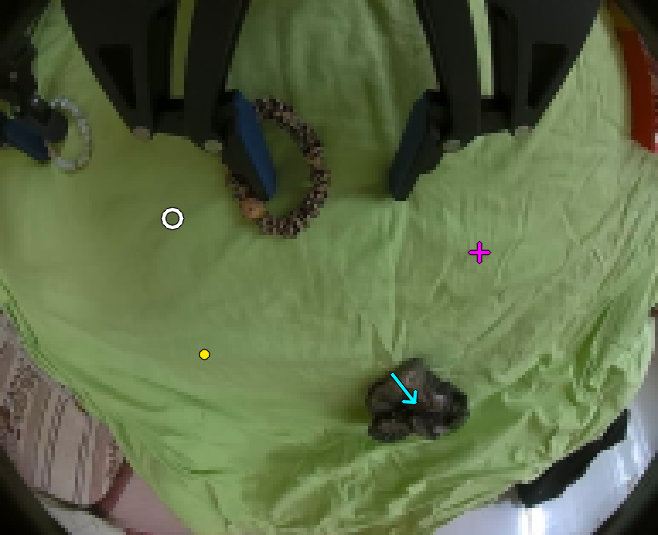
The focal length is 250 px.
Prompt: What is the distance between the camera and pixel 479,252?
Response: 5 in.

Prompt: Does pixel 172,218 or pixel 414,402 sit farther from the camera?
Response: Pixel 414,402.

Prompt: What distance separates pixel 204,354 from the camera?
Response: 7 in.

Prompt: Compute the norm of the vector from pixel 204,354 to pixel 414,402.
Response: 7 in.

